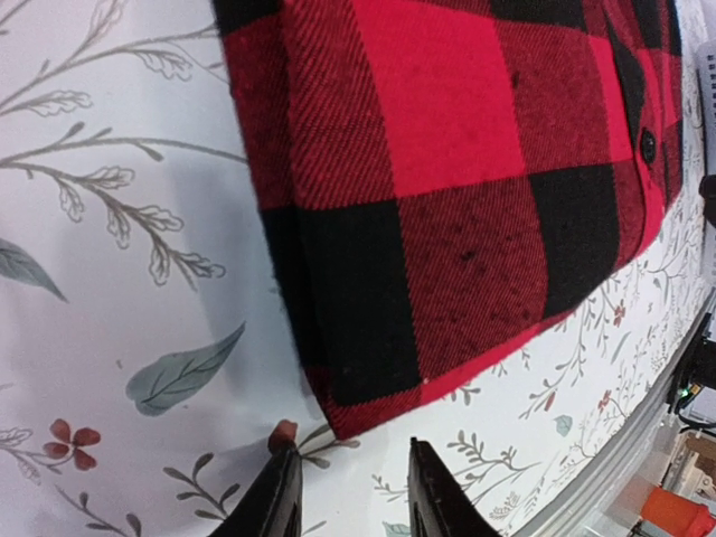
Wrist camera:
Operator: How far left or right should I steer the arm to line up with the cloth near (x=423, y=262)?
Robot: It's 1.3 cm to the right.
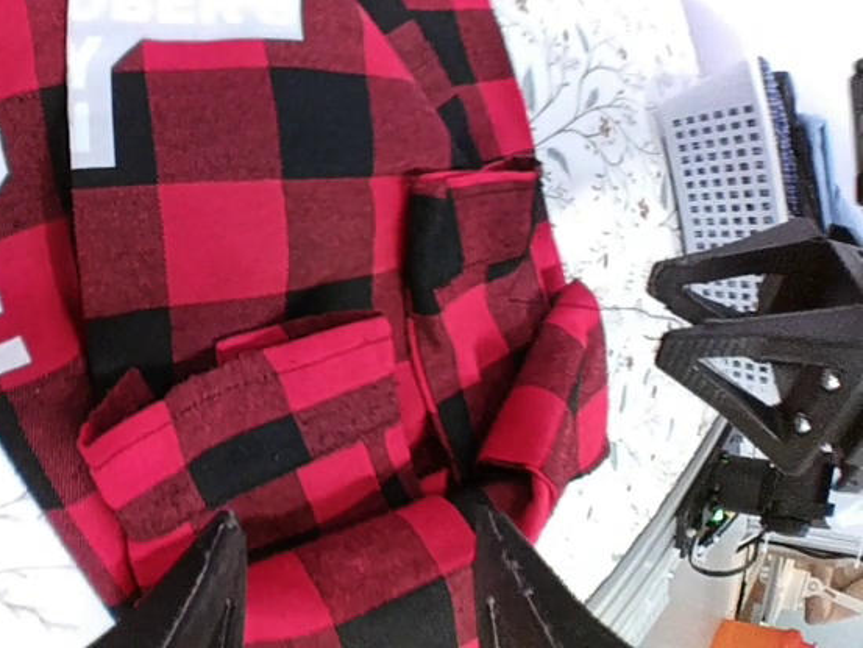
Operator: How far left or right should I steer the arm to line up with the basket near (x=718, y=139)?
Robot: It's 27.5 cm to the right.
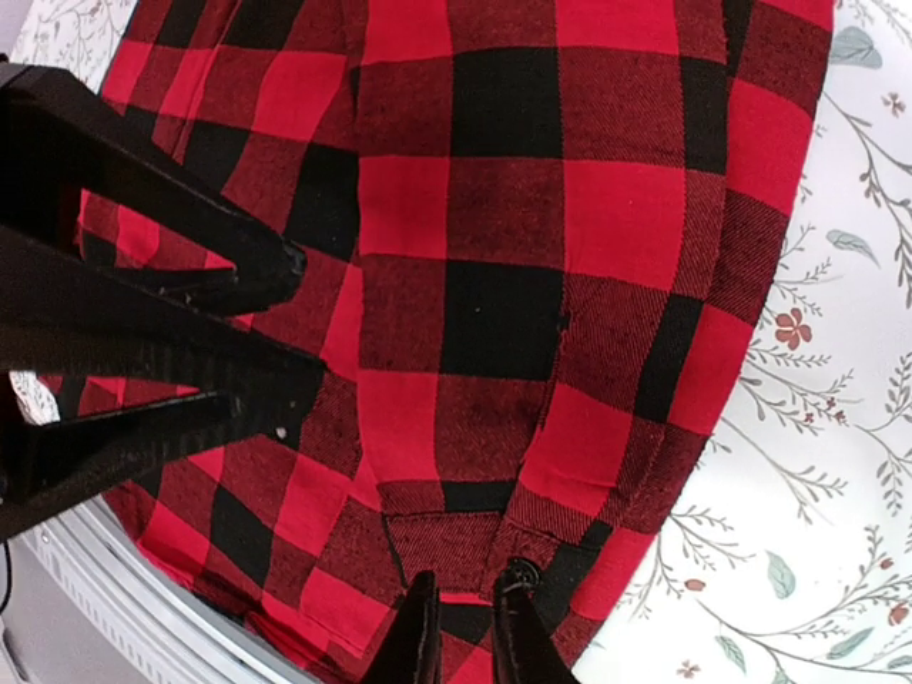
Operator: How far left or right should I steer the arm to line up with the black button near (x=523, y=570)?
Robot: It's 2.0 cm to the right.
